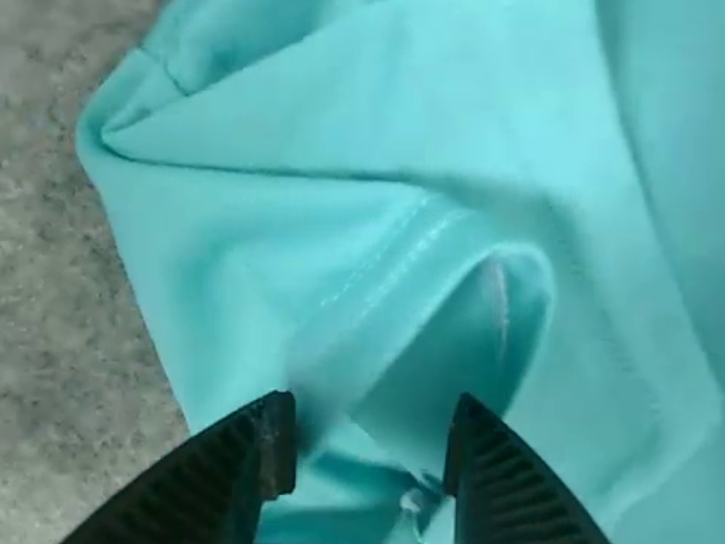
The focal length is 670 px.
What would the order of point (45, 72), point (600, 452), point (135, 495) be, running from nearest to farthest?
point (135, 495), point (45, 72), point (600, 452)

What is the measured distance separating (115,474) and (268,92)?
0.348 ft

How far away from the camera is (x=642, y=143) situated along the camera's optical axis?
13.8 centimetres

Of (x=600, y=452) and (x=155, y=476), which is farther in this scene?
(x=600, y=452)

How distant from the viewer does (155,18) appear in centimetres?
12.5

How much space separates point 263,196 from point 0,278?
6.3 centimetres

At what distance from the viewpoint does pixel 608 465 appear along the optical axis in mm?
164

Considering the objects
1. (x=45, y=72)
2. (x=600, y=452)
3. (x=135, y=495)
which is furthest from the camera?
(x=600, y=452)

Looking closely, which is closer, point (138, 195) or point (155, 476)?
point (155, 476)

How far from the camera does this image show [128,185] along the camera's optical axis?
13.2cm

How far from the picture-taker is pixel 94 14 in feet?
0.408

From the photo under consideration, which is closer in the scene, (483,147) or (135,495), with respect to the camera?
(135,495)

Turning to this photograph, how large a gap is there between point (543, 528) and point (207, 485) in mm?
50

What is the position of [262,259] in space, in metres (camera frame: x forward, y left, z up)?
(0.140, 0.021, 0.003)

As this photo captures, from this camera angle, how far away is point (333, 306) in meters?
0.141

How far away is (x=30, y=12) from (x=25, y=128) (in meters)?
0.022

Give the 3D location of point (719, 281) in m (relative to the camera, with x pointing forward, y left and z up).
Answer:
(0.151, -0.079, -0.002)

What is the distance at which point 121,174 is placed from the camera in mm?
132

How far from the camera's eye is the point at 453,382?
149 millimetres

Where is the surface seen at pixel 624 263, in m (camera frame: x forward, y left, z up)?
(0.146, -0.056, 0.002)

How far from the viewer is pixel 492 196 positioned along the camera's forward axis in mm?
139

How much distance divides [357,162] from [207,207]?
31 mm
